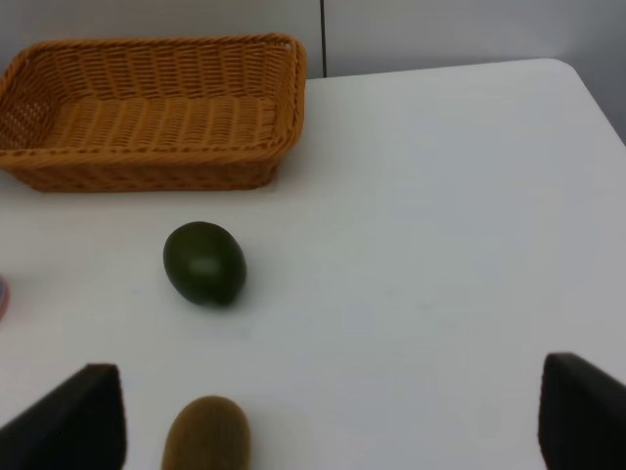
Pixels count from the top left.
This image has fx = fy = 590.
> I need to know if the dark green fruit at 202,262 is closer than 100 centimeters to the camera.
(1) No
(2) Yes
(2) Yes
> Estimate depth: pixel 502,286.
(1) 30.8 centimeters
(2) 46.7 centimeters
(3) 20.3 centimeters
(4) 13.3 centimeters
(2) 46.7 centimeters
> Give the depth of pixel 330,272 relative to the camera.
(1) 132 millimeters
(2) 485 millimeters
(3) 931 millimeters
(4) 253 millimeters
(2) 485 millimeters
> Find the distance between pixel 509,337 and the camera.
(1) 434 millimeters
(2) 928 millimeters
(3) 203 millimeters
(1) 434 millimeters
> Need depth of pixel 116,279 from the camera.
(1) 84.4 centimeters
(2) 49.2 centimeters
(2) 49.2 centimeters
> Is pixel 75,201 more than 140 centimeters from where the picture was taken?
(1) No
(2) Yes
(1) No
